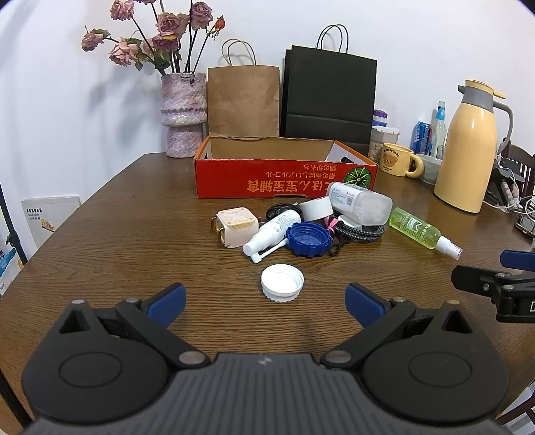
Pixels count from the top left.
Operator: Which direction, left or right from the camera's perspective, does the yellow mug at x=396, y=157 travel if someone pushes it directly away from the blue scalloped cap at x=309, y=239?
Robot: right
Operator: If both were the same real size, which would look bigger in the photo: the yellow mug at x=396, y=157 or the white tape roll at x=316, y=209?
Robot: the white tape roll
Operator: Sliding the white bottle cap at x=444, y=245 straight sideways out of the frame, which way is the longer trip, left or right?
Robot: left
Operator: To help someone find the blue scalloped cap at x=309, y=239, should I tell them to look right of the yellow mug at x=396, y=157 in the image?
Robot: no
